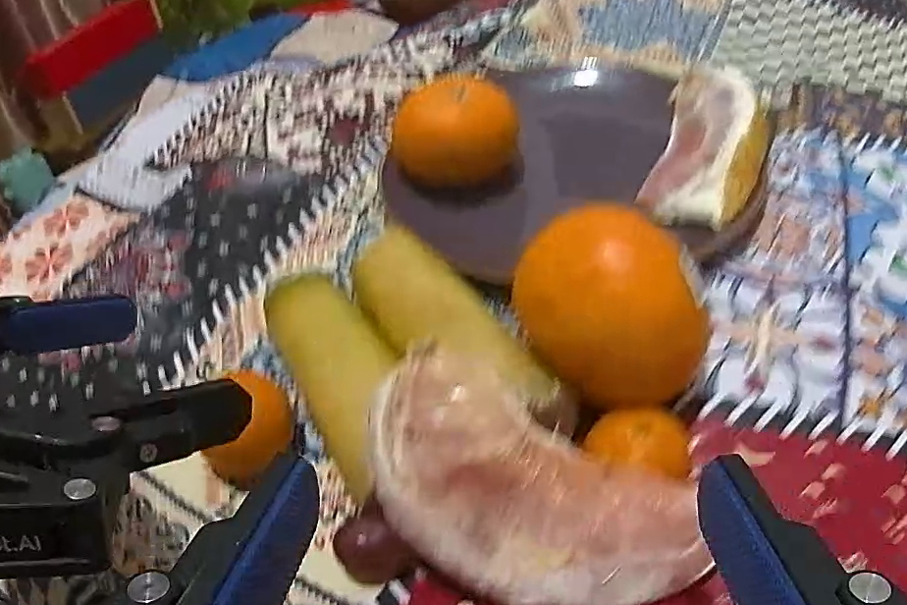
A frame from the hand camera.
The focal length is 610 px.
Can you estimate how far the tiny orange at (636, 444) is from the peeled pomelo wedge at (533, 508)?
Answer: 1.5in.
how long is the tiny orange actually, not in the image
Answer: 1.2in.
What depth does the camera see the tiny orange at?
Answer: 6.7in.
